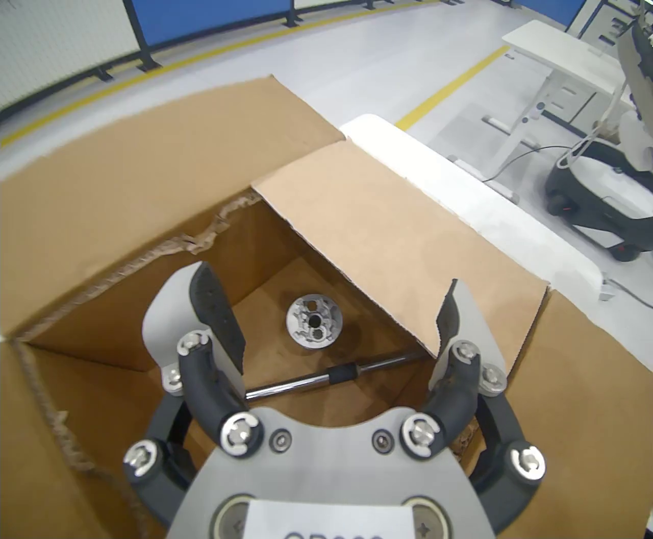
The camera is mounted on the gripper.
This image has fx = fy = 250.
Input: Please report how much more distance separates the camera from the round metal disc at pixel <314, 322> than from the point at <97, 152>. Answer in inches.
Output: 3.6
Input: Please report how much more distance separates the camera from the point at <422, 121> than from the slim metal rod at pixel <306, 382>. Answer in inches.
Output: 57.8
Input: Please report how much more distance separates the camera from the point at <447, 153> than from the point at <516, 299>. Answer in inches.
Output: 54.7
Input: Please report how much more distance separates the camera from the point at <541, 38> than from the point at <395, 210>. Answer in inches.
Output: 34.9
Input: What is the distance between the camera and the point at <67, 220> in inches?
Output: 6.3
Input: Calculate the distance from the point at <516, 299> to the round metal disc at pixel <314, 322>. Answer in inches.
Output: 7.5
